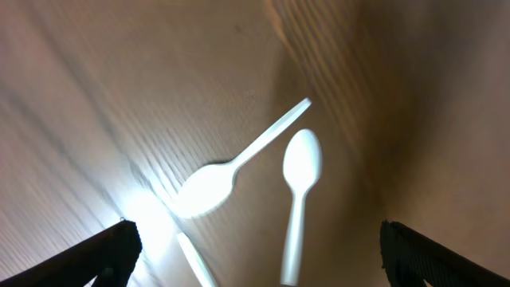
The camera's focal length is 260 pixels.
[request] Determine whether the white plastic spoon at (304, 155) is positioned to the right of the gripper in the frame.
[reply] Yes
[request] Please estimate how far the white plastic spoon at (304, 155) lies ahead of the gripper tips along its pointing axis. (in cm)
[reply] 16.3
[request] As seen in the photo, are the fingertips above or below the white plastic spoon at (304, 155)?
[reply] Below
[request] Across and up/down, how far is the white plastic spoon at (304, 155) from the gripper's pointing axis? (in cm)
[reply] right by 4.9 and down by 5.6
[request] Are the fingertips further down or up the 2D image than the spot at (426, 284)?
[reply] Up
